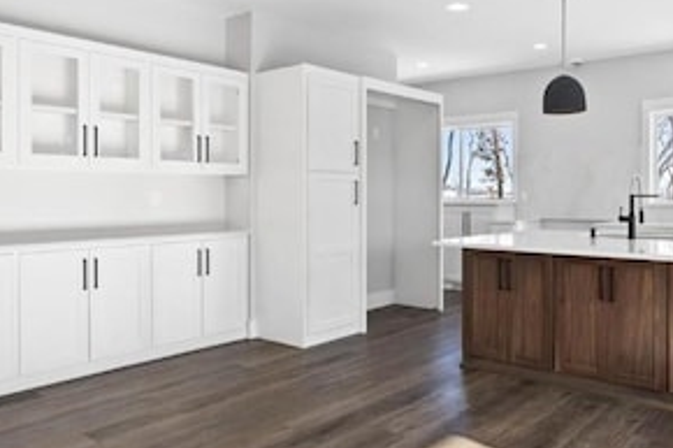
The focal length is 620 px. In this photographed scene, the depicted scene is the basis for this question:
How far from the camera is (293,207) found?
16.8ft

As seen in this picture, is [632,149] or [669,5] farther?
[632,149]

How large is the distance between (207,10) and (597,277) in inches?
151

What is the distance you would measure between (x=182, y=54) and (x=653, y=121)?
185 inches

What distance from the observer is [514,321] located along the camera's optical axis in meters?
4.07

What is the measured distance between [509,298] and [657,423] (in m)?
1.27

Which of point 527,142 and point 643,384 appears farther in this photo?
point 527,142

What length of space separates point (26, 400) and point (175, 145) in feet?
6.62

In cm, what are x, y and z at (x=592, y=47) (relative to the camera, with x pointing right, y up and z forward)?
(269, 184, 595)

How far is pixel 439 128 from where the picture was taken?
628 centimetres

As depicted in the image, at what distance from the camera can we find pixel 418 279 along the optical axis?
6648mm

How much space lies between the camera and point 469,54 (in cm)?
661

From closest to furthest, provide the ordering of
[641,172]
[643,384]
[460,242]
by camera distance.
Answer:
[643,384], [460,242], [641,172]

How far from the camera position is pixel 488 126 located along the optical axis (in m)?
7.77

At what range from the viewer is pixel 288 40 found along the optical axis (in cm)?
563

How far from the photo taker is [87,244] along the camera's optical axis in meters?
4.49

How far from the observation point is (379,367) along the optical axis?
4429mm

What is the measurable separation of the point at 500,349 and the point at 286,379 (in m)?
1.45

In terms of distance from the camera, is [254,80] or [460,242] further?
[254,80]

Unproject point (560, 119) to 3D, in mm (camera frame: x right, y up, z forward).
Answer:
(2665, 1236, 6845)

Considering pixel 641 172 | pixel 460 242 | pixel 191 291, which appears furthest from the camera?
pixel 641 172

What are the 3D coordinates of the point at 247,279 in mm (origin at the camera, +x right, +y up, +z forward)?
(-681, -458, 5446)

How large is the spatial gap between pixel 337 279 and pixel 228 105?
171cm
